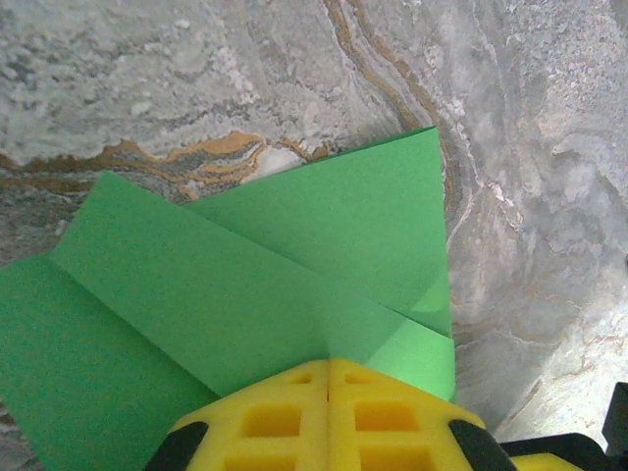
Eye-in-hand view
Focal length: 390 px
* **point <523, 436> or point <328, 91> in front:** point <328, 91>
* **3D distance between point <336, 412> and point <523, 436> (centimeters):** 14.6
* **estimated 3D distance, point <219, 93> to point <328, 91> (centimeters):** 2.4
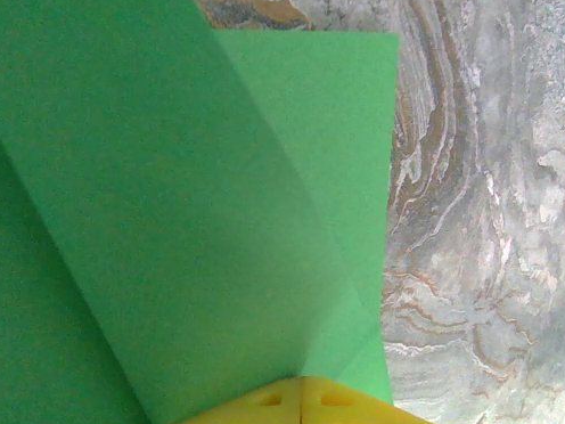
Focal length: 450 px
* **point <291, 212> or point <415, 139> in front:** point <291, 212>
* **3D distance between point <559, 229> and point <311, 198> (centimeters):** 14.7
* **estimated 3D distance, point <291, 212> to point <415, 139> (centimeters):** 4.0
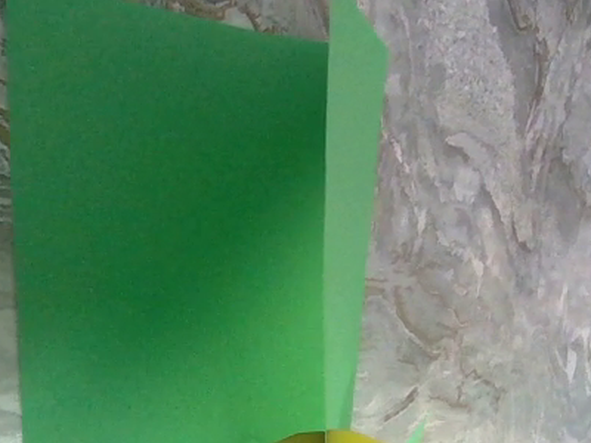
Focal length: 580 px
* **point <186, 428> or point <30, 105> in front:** point <30, 105>
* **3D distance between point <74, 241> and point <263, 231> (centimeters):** 4.3
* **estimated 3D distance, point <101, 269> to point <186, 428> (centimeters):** 4.4
